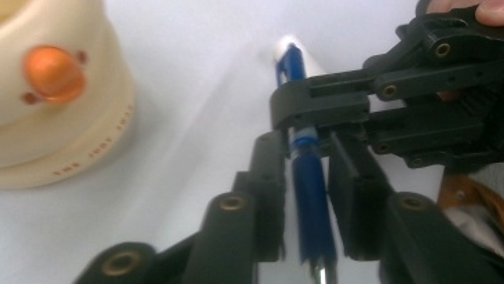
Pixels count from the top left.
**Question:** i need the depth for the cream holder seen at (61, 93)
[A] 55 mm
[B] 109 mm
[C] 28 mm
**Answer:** B

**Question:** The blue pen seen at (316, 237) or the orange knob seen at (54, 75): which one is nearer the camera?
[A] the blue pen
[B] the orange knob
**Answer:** A

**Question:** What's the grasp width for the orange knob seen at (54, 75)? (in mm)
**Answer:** 16 mm

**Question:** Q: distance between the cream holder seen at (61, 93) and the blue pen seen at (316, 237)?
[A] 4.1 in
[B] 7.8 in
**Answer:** A

